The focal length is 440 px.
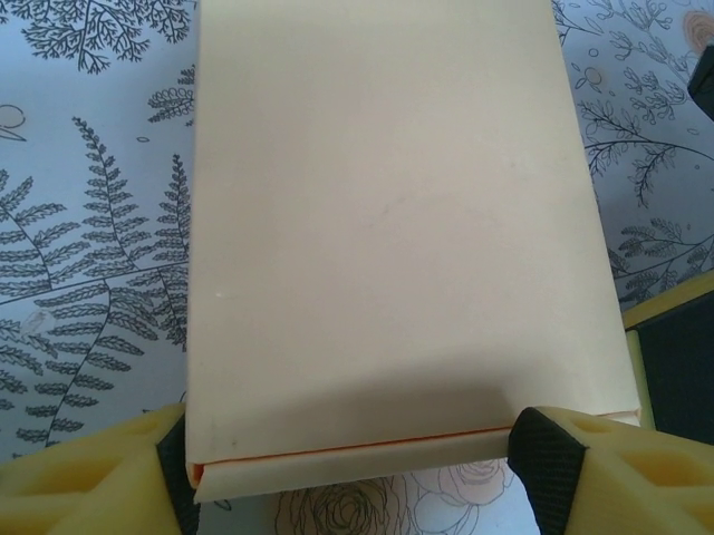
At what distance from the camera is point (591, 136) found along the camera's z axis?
18.3 cm

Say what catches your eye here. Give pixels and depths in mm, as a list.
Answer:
- paper box (391,223): 100 mm

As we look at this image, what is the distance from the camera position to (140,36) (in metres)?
0.135

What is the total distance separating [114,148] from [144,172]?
11mm

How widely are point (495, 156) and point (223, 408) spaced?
0.087 m

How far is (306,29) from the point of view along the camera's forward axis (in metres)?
0.110

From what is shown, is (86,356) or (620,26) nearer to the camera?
(86,356)

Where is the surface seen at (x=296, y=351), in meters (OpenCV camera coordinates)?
(-0.013, 0.017, 0.089)

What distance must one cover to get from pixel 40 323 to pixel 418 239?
9.5cm

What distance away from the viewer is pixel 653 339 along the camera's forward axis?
10.6cm

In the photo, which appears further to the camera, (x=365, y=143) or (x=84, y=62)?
(x=84, y=62)

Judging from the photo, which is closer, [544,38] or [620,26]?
[544,38]

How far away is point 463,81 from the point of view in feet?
0.373

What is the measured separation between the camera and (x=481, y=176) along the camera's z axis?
4.24 inches

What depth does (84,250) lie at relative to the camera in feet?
0.374

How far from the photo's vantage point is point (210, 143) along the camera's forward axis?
0.098m

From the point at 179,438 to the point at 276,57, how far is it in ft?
0.290

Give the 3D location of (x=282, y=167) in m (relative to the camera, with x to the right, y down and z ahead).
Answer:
(-0.018, -0.023, 0.099)
